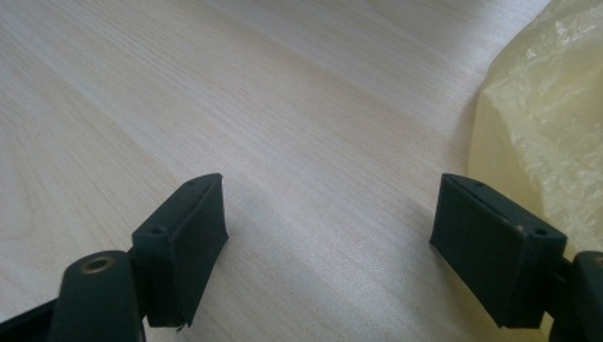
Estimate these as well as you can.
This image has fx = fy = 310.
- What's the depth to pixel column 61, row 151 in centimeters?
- 12.5 cm.
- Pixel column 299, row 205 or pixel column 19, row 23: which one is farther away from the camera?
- Pixel column 19, row 23.
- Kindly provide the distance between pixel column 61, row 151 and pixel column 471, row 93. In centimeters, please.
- 17.6 cm.
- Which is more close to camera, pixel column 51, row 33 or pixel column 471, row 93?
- Pixel column 471, row 93.
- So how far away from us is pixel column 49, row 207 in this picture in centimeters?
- 11.3 cm.
